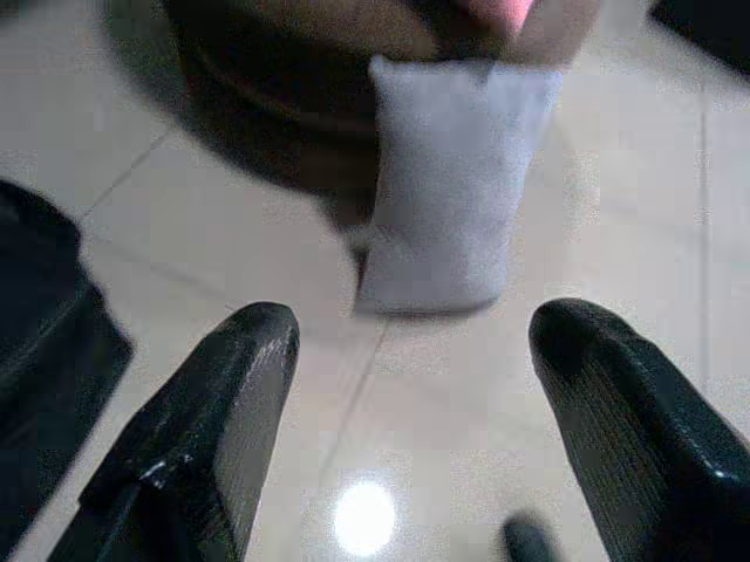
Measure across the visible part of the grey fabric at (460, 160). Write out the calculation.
Physical size ≈ 39.6 cm
Endpoints: (452, 310), (466, 61)
Apparent size = sqrt((466 - 452)^2 + (310 - 61)^2) = 249 px
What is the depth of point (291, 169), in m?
0.91
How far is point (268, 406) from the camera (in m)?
0.09
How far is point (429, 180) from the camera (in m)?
0.67
